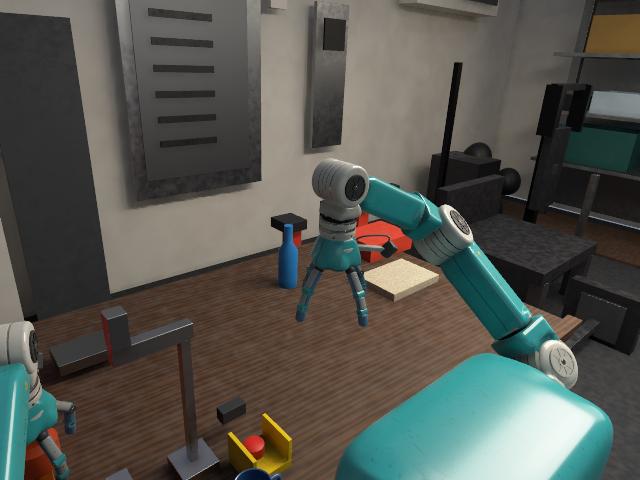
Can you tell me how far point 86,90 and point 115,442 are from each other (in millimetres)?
2726

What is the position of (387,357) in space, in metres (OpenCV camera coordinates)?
(0.248, 0.432, 1.669)

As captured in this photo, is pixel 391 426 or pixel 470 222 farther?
pixel 470 222

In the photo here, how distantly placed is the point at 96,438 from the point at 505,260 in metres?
2.860

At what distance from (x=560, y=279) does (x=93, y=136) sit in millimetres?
4266

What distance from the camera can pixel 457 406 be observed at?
68.9 cm

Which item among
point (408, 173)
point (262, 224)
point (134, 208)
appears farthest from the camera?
point (408, 173)

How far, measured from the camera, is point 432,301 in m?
2.073

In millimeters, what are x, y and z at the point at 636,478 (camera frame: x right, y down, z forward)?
(1588, 1197, 2280)

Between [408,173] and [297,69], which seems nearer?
[297,69]

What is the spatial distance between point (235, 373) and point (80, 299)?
2.392m

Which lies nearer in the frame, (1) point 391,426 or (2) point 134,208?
(1) point 391,426

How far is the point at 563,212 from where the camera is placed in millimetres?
6419

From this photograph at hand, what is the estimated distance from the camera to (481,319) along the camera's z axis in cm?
87.3

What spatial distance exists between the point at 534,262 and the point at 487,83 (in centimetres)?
410.0

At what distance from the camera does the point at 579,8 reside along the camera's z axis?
588.1 cm

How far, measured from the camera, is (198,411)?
4.522 feet

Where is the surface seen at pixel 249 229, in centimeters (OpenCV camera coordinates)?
(-69.8, -10.4, 450.0)

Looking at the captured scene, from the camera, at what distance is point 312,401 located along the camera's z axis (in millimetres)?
1439

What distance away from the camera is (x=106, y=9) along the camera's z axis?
3.110 m

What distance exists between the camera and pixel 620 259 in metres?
4.822

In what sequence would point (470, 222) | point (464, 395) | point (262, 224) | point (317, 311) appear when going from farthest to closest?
1. point (262, 224)
2. point (470, 222)
3. point (317, 311)
4. point (464, 395)

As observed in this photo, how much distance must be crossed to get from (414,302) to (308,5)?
325.0cm
